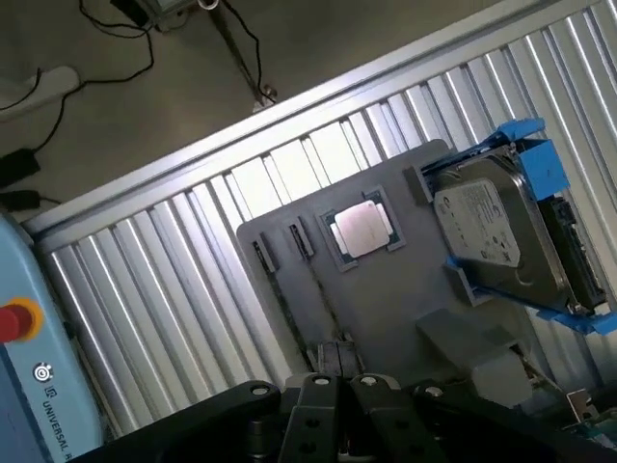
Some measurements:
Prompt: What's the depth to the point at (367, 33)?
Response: Approximately 114.7cm

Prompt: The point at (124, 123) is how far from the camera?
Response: Approximately 120.8cm

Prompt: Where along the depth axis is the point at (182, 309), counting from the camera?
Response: Approximately 36.0cm

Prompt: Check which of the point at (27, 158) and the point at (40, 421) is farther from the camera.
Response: The point at (27, 158)

